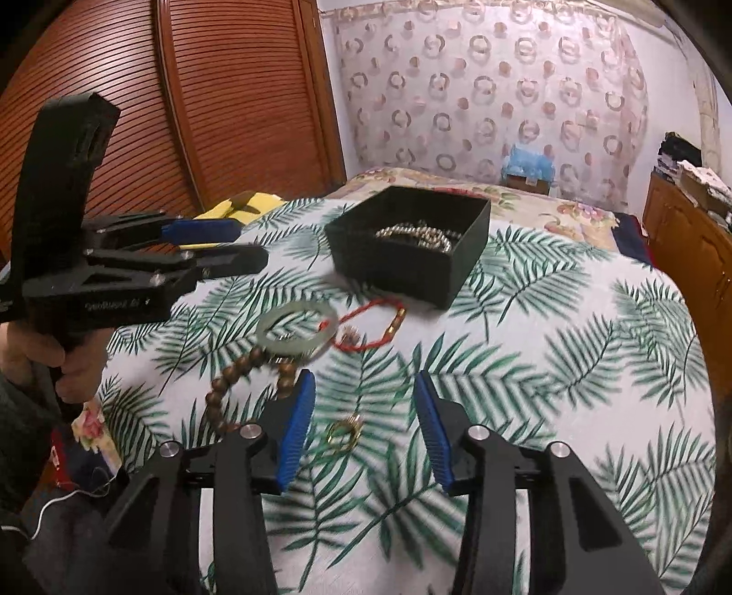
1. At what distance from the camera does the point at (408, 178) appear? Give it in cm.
Around 131.4 cm.
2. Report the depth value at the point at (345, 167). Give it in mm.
Roughly 2272 mm.
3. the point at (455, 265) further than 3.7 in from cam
Yep.
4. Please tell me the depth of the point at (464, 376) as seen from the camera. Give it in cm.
The point at (464, 376) sits about 18.4 cm away.
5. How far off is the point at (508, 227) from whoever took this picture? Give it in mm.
The depth is 322 mm.
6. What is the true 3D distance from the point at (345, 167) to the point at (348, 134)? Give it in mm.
It's about 318 mm.
